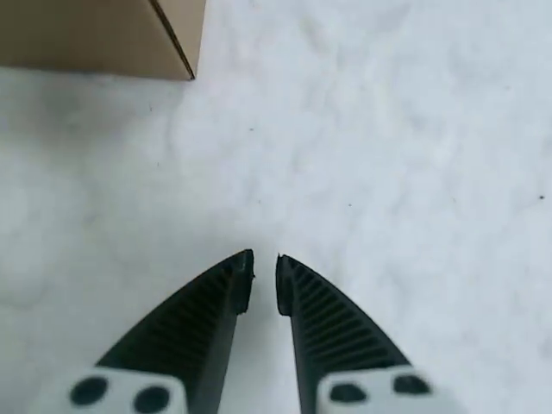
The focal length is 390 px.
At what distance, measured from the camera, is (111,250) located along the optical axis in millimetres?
157

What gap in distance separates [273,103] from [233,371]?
11.1cm

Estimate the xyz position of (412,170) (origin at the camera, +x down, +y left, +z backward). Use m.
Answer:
(-0.013, -0.058, -0.162)

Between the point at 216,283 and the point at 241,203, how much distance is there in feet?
0.178

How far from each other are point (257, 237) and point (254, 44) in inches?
3.28

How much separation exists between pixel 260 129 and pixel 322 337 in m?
0.096

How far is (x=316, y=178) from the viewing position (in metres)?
0.163

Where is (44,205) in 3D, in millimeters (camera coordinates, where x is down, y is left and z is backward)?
(2, 92, -160)

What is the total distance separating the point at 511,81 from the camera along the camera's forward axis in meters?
0.164

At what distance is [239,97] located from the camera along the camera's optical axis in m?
0.167

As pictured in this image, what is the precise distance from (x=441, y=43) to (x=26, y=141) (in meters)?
0.178

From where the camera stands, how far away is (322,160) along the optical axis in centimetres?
16.3

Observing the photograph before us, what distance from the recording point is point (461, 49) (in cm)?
16.5

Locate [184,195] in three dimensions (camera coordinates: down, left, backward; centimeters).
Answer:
(-0.2, 3.6, -16.3)

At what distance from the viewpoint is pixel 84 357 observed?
153 millimetres

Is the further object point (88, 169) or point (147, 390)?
point (88, 169)

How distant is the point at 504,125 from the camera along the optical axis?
16.1 cm

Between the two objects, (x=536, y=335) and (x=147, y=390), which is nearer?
(x=147, y=390)

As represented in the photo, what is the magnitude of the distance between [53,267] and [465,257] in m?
0.164

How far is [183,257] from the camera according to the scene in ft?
0.522
